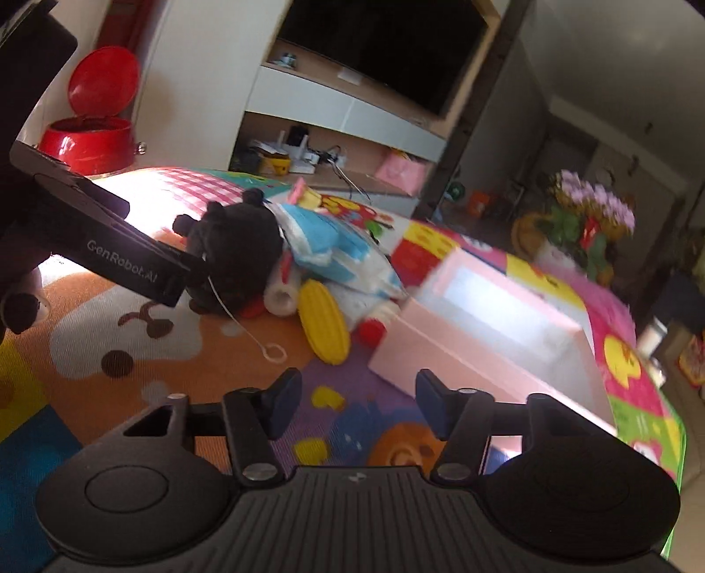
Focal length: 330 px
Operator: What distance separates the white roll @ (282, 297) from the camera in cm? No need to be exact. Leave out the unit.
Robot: 25
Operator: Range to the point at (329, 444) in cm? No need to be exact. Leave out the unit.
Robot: 18
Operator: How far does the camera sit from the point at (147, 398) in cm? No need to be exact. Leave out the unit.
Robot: 15
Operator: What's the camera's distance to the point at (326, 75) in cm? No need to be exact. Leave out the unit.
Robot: 138
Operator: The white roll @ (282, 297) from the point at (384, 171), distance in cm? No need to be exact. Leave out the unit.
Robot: 224
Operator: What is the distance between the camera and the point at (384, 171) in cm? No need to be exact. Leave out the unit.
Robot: 228
